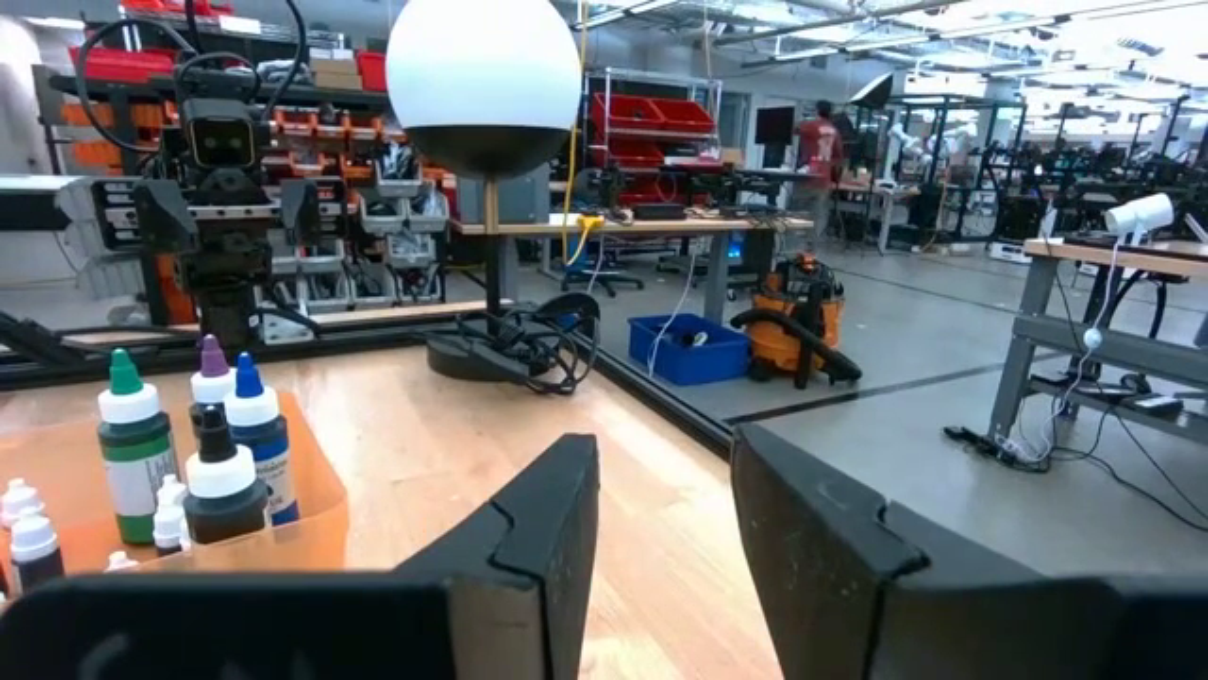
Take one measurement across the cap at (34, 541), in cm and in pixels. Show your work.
Actual size ≈ 2.6 cm
Opposite edges: (34, 510), (34, 560)
Size in pixels = 560 - 510 = 50 px
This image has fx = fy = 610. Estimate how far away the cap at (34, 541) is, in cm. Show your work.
Depth = focal length × actual size / size in pixels = 610 × 2.6 / 50 = 31.7 cm
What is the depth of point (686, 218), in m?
2.77
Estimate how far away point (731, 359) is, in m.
2.87
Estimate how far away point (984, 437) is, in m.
2.42
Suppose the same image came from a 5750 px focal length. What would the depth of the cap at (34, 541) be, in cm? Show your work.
Depth = focal length × actual size / size in pixels = 5750 × 2.6 / 50 = 299.0 cm
